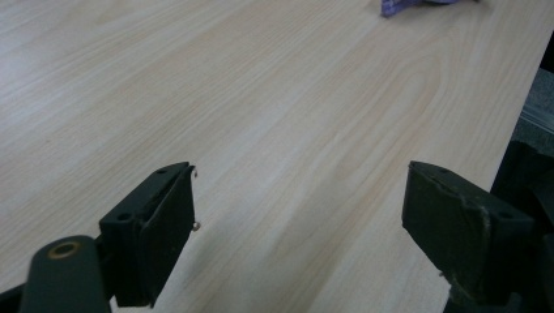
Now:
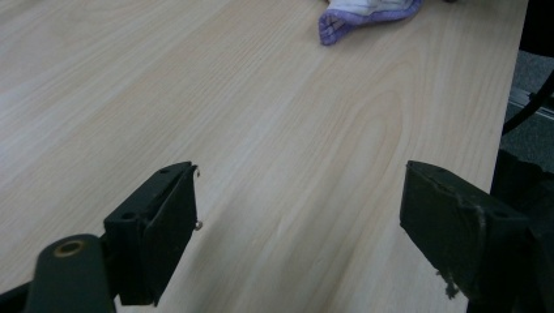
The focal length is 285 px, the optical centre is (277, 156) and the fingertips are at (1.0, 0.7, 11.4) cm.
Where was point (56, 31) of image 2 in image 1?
out of view
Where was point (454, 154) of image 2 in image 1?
[479, 113]
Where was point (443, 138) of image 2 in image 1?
[472, 98]
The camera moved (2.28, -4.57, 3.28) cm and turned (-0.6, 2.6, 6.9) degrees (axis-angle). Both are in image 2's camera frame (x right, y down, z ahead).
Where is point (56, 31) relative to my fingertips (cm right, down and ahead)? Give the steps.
In image 1: out of view, so can't triangulate
Depth by eye ≈ 17.2 cm
Right of the camera ≈ -13.5 cm
Down from the camera ≈ -7.7 cm
Offset = (right, down, depth) - fingertips = (-13.5, -7.7, 17.2) - (1.0, 0.7, 11.4) = (-14.5, -8.4, 5.8) cm
Between the fingers? no
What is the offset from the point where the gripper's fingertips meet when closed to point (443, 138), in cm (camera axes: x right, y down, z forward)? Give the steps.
In image 1: (472, 98)
Lens distortion: small
With the camera's turn undone = (472, 98) rotated by (0.6, -2.6, -6.9) degrees = (446, 75)
Disparity in y = 75 - 138 = -63 px
Pixels from centre = 75 - 156 = -81 px
Depth = (focal length * move down - pixels from centre * move ahead) / disparity = (285 * (-4.57) - (-81) * 3.28) / (-63) = (-1302.45 - (-265.68)) / (-63) = -1036.77 / (-63) = 16.5 cm
Right of the camera = (x - centre x) * depth / focal length = (443 - 277) * 16.5 / 285 = 9.6 cm
Down from the camera = (y - centre y) * depth / focal length = (138 - 156) * 16.5 / 285 = -1.0 cm
Offset = (right, down, depth) - fingertips = (9.6, -1.0, 16.5) - (1.0, 0.7, 11.4) = (8.6, -1.7, 5.1) cm
Between the fingers? no
